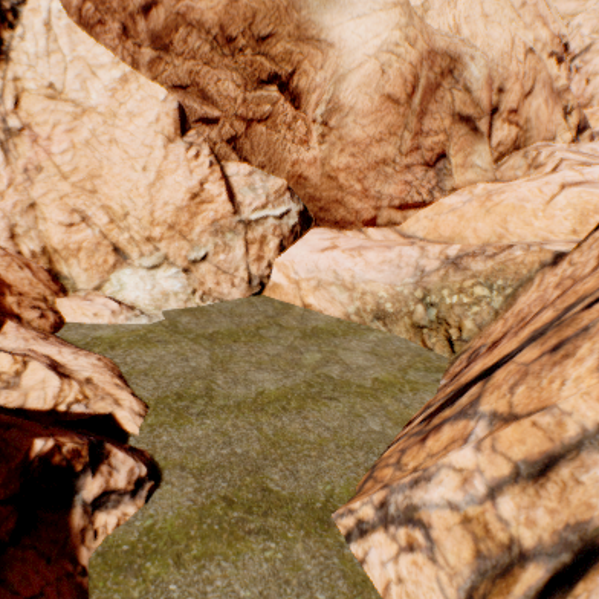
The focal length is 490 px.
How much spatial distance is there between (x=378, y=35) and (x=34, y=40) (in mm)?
10411

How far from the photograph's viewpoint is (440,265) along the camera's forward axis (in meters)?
13.9

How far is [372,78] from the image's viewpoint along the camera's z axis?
53.4ft

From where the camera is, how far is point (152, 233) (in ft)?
47.4

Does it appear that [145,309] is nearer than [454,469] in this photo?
No

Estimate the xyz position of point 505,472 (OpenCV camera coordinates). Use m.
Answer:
(2.39, 2.06, 5.71)

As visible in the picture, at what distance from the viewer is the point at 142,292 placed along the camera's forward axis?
13576 mm

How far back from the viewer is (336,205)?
1809cm

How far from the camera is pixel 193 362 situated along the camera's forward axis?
11.0m

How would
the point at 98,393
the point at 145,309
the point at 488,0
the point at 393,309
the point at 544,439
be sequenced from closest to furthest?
the point at 544,439 < the point at 98,393 < the point at 145,309 < the point at 393,309 < the point at 488,0

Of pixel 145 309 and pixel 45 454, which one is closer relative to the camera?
pixel 45 454

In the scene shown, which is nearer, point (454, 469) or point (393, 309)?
point (454, 469)

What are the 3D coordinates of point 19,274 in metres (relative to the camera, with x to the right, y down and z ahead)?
(-7.04, -0.59, 11.95)

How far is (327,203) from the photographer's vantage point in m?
18.0

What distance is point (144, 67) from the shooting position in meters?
15.9

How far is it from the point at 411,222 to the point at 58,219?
12.0 metres

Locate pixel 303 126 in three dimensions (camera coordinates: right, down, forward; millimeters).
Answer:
(54, -5510, 16531)

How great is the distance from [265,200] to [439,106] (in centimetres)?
727

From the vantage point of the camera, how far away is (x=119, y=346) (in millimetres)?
11143

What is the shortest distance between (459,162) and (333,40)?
6.22 m

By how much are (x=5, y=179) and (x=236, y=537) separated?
40.9 feet

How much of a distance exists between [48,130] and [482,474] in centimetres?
1475

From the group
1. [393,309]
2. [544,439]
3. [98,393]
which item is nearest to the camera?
[544,439]
